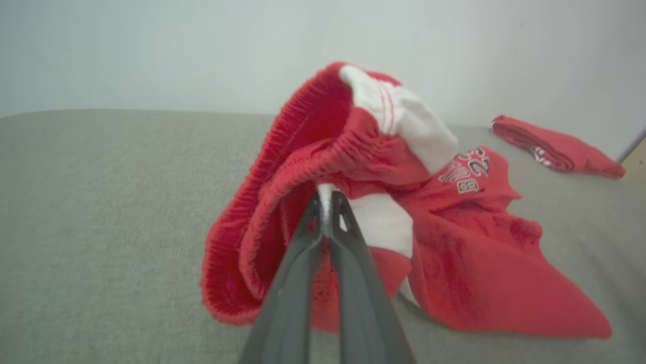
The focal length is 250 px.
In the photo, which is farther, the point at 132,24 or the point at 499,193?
the point at 132,24

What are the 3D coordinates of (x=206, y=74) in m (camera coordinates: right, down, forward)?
(-0.231, -0.213, 0.500)

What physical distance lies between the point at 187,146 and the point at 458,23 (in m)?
0.609

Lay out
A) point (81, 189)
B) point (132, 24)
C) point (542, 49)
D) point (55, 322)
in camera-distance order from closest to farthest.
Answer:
point (55, 322)
point (81, 189)
point (132, 24)
point (542, 49)

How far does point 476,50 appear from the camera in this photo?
0.597 metres

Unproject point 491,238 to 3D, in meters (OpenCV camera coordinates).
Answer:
(0.147, 0.050, 0.214)

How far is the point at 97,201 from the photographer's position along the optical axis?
207 mm

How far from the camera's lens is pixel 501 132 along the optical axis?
479mm

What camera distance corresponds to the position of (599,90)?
0.750 metres

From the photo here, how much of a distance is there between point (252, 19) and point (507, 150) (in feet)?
1.673

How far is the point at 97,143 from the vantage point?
10.85 inches

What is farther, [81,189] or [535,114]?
[535,114]

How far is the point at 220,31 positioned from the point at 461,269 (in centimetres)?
53.1

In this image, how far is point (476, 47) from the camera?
1.947 feet

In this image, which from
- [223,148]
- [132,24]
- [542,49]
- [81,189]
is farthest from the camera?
[542,49]

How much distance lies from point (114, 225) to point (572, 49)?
40.46 inches

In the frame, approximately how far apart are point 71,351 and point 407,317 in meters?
0.210

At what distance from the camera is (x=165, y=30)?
0.444 metres

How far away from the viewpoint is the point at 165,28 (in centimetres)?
44.2

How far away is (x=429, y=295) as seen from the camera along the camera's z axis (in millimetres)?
178

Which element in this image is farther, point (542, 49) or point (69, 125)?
point (542, 49)

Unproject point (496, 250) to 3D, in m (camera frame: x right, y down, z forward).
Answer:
(0.134, 0.053, 0.188)

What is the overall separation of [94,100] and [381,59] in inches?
23.35
